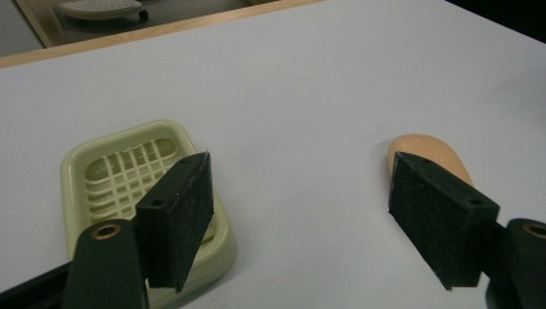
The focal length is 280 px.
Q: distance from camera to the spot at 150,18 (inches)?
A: approx. 58.1in
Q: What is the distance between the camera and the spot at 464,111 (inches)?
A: approx. 11.1in
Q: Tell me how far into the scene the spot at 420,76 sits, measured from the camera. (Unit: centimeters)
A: approx. 32.0cm
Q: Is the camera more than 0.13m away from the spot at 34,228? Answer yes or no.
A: yes
